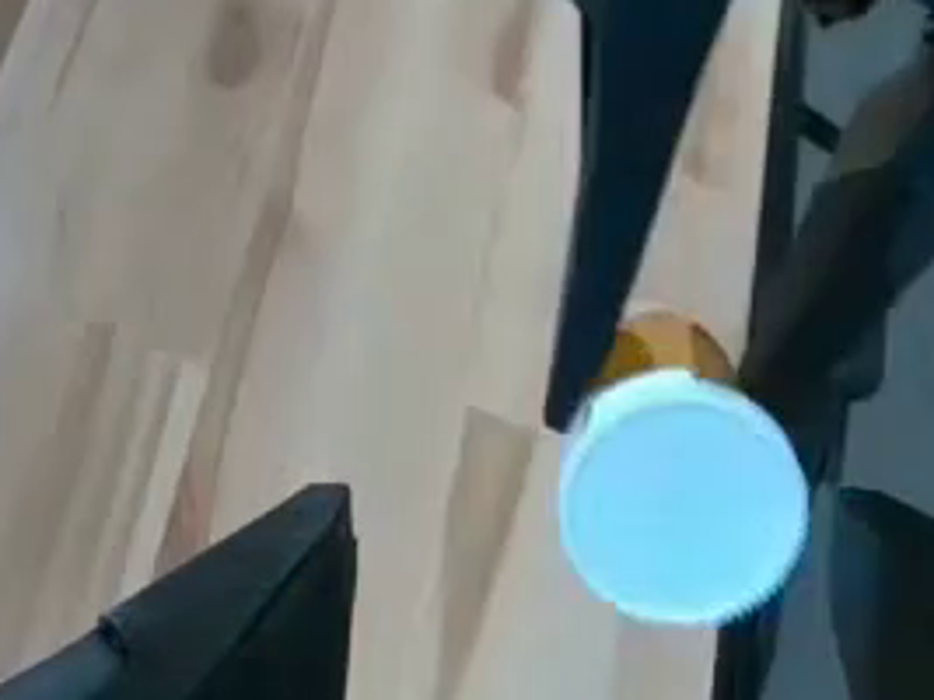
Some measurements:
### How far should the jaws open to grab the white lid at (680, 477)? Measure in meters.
Just about 0.029 m.

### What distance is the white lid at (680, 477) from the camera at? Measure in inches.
Close to 5.2 in.

